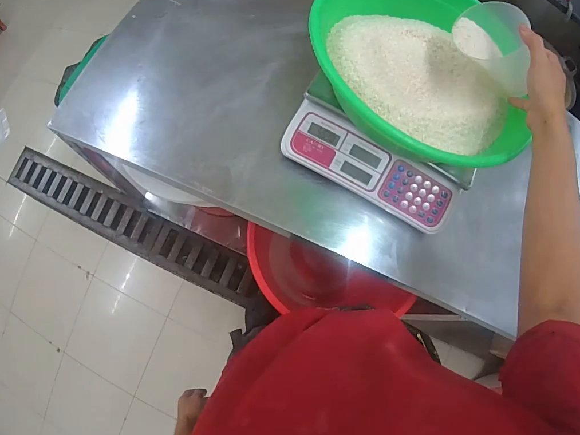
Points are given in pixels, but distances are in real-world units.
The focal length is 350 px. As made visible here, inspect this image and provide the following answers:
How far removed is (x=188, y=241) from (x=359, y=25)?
116.7 cm

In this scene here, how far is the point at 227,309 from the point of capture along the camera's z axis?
4.472ft

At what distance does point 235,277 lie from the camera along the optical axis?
1438 millimetres

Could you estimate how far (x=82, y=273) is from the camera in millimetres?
1369

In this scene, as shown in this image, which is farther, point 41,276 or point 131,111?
point 41,276

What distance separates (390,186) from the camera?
597 millimetres

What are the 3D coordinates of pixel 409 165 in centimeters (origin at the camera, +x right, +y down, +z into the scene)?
(20.5, -9.1, 57.7)

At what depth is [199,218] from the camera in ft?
4.441

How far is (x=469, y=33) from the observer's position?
1.370ft

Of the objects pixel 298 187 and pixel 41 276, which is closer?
pixel 298 187

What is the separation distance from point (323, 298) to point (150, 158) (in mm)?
721

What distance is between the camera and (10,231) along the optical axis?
1391 mm

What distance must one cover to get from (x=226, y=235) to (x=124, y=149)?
2.529ft

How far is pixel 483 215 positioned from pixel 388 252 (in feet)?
0.782

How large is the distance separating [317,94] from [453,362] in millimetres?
1269

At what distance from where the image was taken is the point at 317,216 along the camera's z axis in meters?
0.638

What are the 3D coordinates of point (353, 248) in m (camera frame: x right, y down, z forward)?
(0.114, 0.055, 0.628)

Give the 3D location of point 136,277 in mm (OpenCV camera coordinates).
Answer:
(-656, 248, 1390)

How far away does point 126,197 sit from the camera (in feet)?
4.805

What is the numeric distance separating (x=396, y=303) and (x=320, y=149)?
53.6 centimetres
